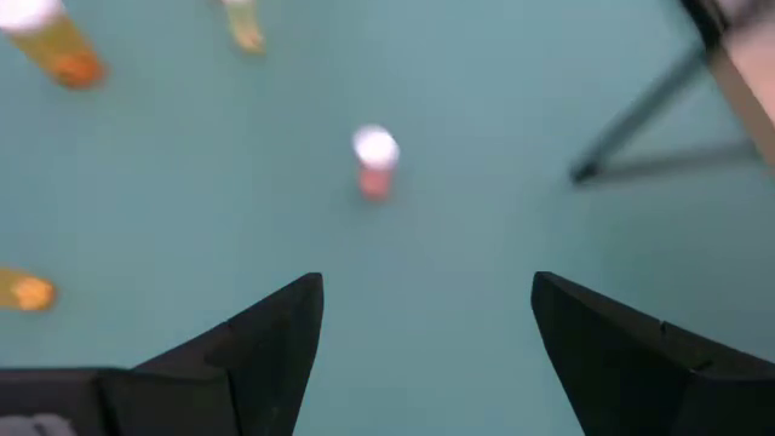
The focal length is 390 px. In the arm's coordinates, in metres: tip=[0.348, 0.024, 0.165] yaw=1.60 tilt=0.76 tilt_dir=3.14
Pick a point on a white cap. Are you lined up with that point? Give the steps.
White cap: at (378, 151)
Spot straight below the gripper: (395, 345)
Error right in the picture ≈ -0.015 m
Error up in the picture ≈ 0.113 m
Picture right, in the arm's axes = (cos(yaw), sin(yaw)) = (cos(1.60), sin(1.60)) = (-0.029, 1.000)
Picture up, in the arm's axes = (-sin(yaw), cos(yaw)) = (-1.000, -0.029)
Move = error right × picture right + error up × picture up = -0.015 × (-0.029, 1.000) + 0.113 × (-1.000, -0.029) = (-0.113, -0.018) m
New position = tip + move = (0.348, 0.024) + (-0.113, -0.018) = (0.235, 0.006) m
Distance to move = √((-0.113)² + (-0.018)²) = 0.114 m
Lined up (within 0.02 m)? 0.114 ≥ 0.02, so no
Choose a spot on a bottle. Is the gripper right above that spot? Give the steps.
Bottle: at (36, 24)
Spot straight below the gripper: (395, 345)
Error right in the picture ≈ -0.258 m
Error up in the picture ≈ 0.207 m
Picture right, in the arm's axes = (cos(yaw), sin(yaw)) = (cos(1.60), sin(1.60)) = (-0.029, 1.000)
Picture up, in the arm's axes = (-sin(yaw), cos(yaw)) = (-1.000, -0.029)
Move = error right × picture right + error up × picture up = -0.258 × (-0.029, 1.000) + 0.207 × (-1.000, -0.029) = (-0.200, -0.264) m
New position = tip + move = (0.348, 0.024) + (-0.200, -0.264) = (0.148, -0.240) m
Distance to move = √((-0.200)² + (-0.264)²) = 0.331 m
Lined up (within 0.02 m)? 0.331 ≥ 0.02, so no
